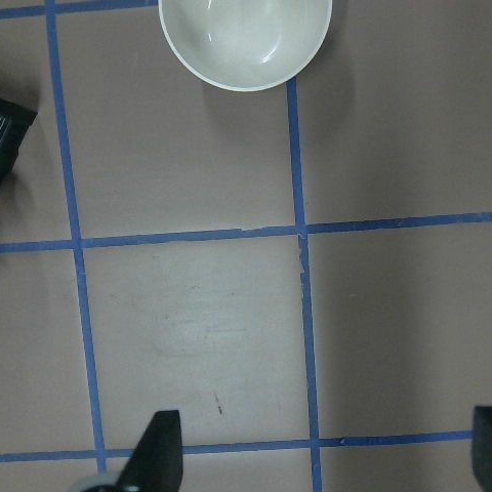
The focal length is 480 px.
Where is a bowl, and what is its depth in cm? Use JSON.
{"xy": [245, 35], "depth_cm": 47.0}
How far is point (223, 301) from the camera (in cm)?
51.0
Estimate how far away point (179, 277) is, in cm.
50.7
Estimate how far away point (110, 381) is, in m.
0.522
